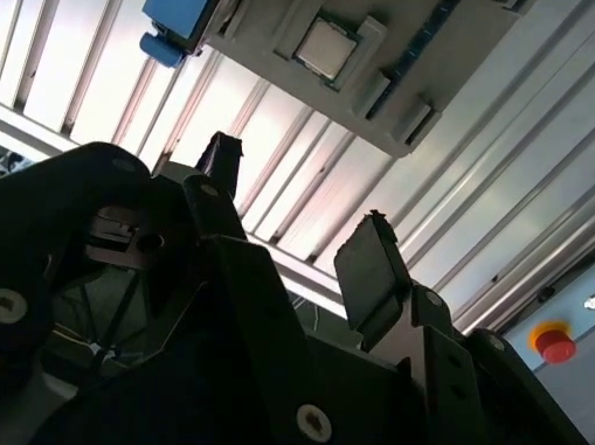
camera depth of the spot at pixel <413, 271> ... 442mm
the spot at pixel <228, 20> vs the spot at pixel <185, 393> depth delta ... 220mm
the spot at pixel <553, 98> z-depth ... 360mm
proximity winner the spot at pixel <381, 414> vs the spot at pixel <282, 4> ... the spot at pixel <381, 414>
the spot at pixel <105, 117> observed depth ... 363mm
estimated 3D distance, the spot at pixel <282, 4> to the spot at pixel <413, 271> ... 261mm
